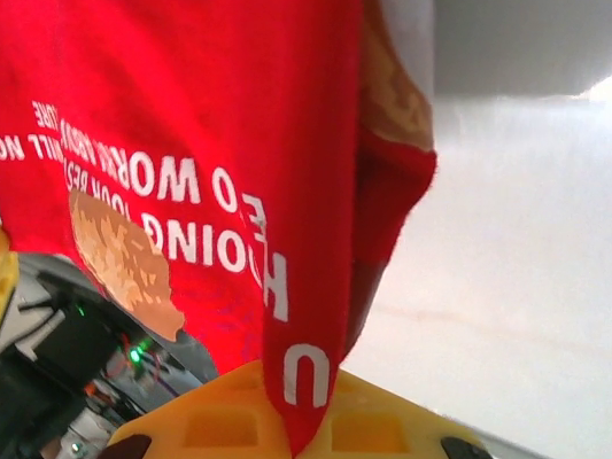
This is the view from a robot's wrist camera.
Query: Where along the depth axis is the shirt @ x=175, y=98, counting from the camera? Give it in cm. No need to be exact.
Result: 11 cm
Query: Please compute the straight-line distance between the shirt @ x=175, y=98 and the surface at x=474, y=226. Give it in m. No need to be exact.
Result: 0.09 m
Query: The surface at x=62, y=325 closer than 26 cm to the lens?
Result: No
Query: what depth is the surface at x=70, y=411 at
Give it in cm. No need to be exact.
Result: 38 cm
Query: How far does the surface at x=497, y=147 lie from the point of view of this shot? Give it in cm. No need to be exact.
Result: 11 cm
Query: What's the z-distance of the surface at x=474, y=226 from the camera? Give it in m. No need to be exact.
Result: 0.13 m
